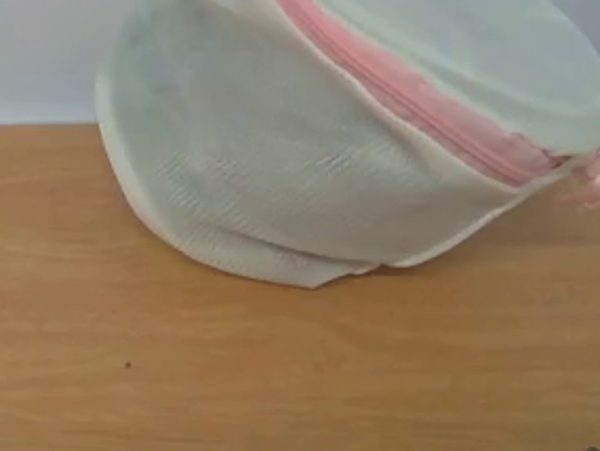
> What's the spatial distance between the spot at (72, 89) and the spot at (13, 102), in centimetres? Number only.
3.5
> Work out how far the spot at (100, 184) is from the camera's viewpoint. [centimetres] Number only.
39.2
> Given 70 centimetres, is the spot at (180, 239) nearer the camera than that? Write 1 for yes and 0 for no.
1
